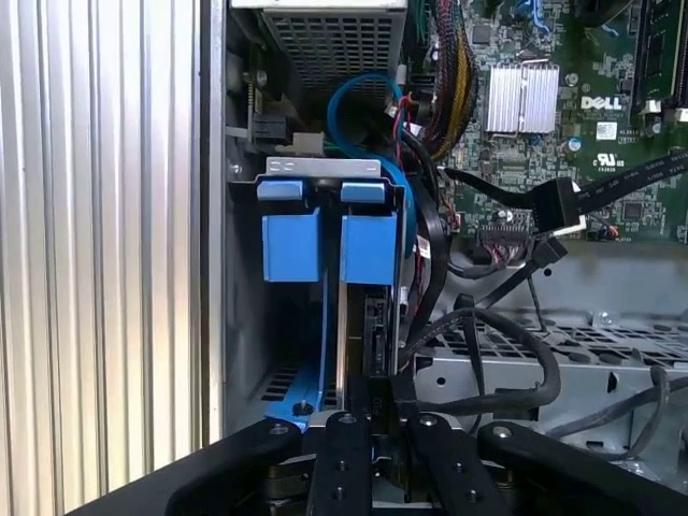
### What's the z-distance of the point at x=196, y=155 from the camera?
about 32.5 cm

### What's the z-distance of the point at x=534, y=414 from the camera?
about 22.2 cm

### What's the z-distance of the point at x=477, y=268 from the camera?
about 29.1 cm

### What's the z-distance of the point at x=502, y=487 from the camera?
about 9.6 cm

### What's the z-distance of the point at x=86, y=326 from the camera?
about 34.3 cm

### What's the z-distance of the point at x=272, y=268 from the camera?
about 16.7 cm

